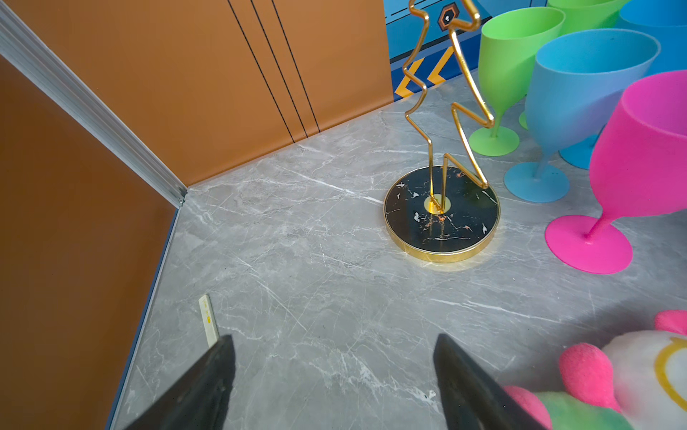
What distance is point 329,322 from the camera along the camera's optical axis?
316 millimetres

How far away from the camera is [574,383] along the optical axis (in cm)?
18.1

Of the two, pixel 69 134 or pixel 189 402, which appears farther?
pixel 69 134

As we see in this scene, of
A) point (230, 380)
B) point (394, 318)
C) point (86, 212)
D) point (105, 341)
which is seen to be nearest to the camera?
point (230, 380)

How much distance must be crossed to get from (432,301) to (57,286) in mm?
532

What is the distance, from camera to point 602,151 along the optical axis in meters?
0.20

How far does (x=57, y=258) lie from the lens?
365mm

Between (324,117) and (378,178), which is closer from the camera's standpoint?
(378,178)

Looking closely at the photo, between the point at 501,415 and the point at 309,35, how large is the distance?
57.8 cm

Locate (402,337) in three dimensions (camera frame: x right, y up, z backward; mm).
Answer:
(79, -138, -281)

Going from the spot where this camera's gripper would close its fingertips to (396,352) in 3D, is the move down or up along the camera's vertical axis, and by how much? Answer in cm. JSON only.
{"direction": "down", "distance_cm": 10.0}

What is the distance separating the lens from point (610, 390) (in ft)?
0.56

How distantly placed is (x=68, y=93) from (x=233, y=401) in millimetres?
585

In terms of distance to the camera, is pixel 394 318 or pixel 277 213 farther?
pixel 277 213

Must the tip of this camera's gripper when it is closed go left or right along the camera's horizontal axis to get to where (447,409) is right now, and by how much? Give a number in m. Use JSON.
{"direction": "right", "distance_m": 0.041}

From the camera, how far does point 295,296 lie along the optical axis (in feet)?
1.16

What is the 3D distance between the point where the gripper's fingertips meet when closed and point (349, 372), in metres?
0.22

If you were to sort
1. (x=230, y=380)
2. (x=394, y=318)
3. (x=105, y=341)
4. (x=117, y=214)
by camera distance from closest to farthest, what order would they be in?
(x=230, y=380)
(x=394, y=318)
(x=105, y=341)
(x=117, y=214)

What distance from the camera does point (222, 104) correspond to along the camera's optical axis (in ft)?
1.77

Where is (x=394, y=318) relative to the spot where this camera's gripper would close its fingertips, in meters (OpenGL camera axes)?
(0.073, -0.072, -0.202)

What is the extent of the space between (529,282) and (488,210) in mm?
91

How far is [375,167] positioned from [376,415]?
351 millimetres

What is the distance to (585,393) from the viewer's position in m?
0.18

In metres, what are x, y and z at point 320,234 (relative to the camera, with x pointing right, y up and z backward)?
(-0.026, -0.038, -0.407)

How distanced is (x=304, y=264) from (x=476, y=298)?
236mm

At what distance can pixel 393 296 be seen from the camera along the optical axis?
312 millimetres

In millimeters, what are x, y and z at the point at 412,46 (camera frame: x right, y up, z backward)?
(174, 345, -540)
